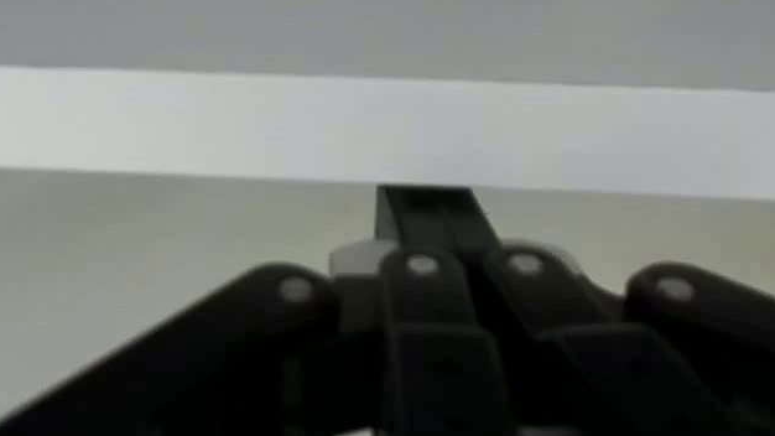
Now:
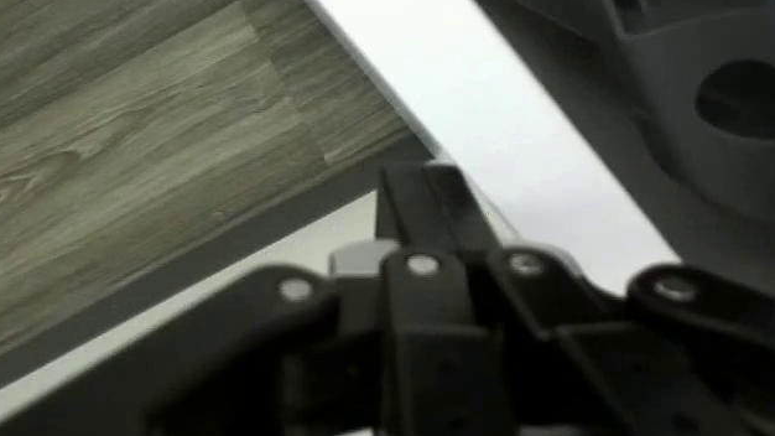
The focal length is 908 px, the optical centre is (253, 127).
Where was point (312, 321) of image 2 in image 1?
on the gripper
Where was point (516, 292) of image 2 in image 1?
on the gripper
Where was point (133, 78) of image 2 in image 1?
out of view
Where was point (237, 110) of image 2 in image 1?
out of view
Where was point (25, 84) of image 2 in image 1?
out of view
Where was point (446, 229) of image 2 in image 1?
on the gripper
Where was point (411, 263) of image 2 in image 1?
on the gripper
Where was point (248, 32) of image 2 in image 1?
out of view
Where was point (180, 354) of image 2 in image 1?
on the gripper
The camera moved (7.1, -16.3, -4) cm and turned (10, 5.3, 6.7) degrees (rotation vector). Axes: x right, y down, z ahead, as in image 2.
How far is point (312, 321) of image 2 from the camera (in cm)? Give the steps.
In image 1: it moves with the camera, so can't triangulate
Depth ≈ 11.6 cm
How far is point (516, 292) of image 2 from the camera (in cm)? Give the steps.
In image 1: it moves with the camera, so can't triangulate
Depth ≈ 12.0 cm
